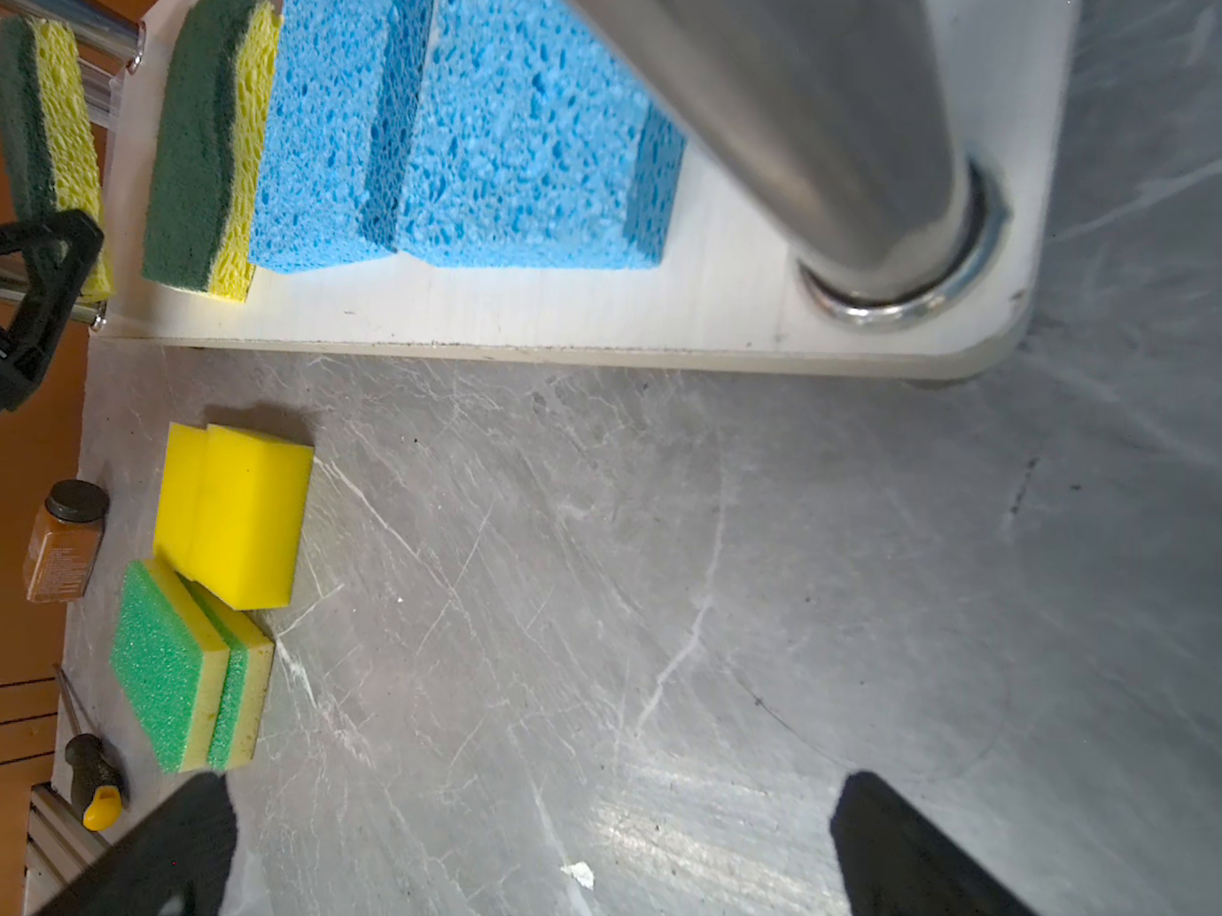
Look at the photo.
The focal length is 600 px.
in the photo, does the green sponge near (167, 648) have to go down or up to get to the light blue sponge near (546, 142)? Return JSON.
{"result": "up"}
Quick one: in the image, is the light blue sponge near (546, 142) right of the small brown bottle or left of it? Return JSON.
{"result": "right"}
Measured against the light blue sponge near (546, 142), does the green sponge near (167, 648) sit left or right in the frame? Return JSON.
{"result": "left"}
